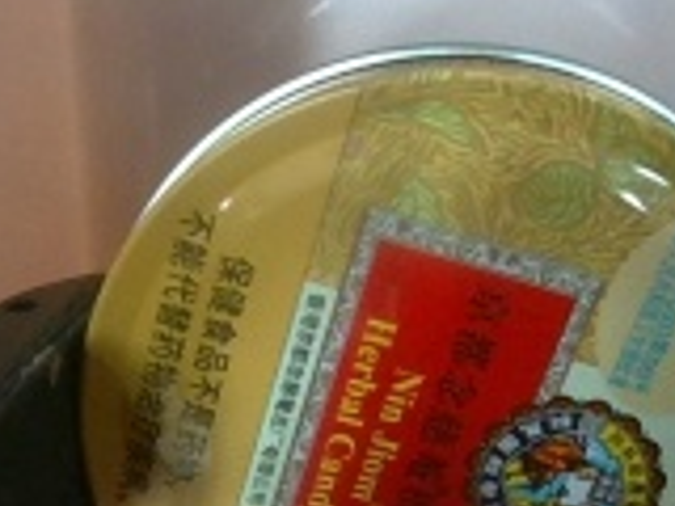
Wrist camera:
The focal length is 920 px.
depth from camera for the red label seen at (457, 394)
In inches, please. 3.2 in.
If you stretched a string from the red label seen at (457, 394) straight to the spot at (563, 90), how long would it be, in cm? 2.7 cm.
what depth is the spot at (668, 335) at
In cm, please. 7.8 cm.
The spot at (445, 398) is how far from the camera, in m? 0.081 m.
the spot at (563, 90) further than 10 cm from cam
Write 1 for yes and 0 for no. 0
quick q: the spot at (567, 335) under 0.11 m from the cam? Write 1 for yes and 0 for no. 1
